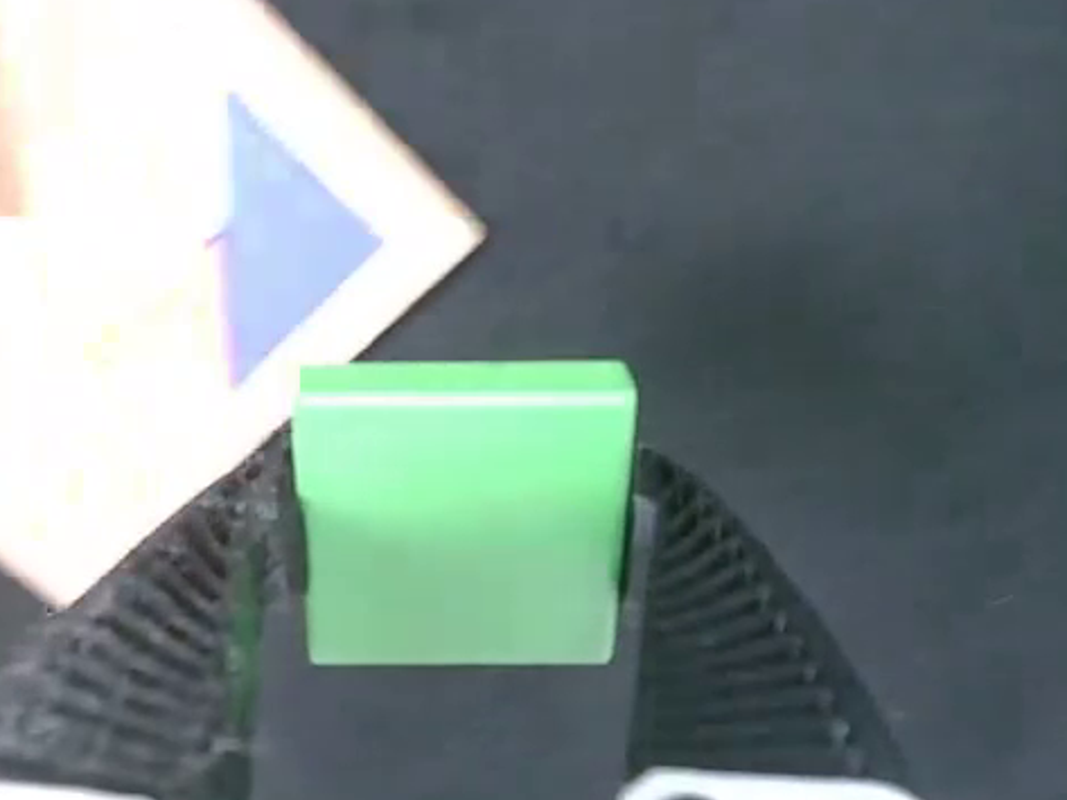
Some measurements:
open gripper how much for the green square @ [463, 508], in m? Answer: About 0.039 m.
